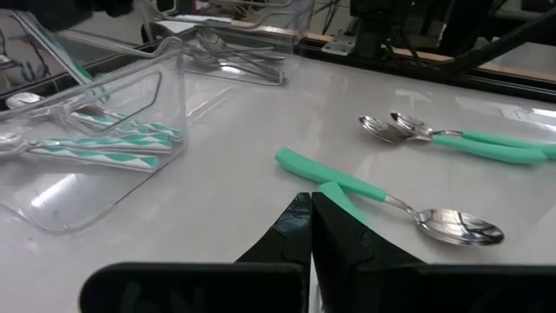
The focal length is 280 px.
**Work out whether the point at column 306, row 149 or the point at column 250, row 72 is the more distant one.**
The point at column 250, row 72.

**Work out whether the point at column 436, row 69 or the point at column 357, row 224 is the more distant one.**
The point at column 436, row 69.

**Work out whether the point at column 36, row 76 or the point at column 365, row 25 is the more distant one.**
The point at column 365, row 25.

